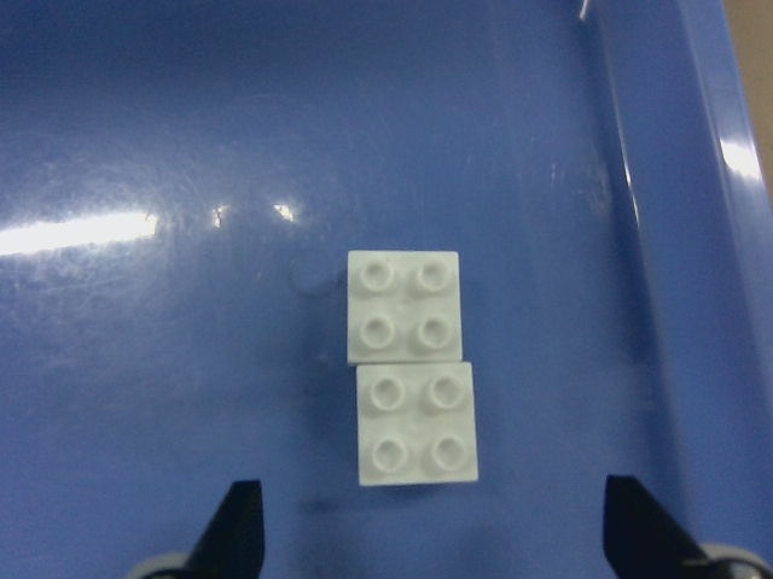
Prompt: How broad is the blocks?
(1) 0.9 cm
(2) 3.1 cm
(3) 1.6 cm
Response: (2) 3.1 cm

